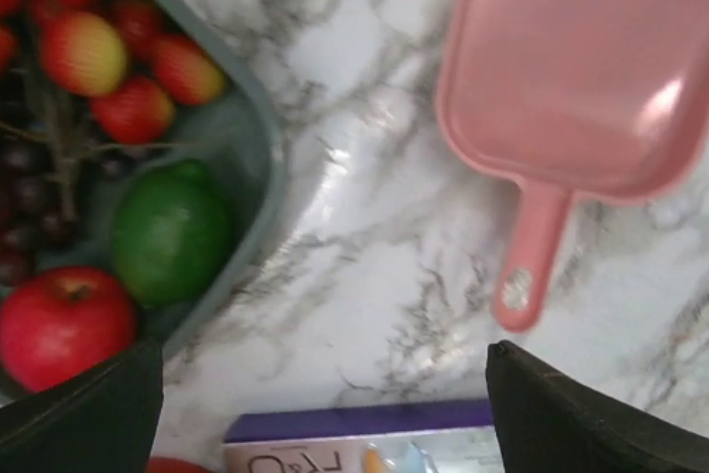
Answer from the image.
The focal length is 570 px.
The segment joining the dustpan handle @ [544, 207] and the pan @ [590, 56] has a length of 85 millimeters.
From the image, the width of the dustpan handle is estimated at 26 millimeters.
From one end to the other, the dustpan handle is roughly 80 millimeters.
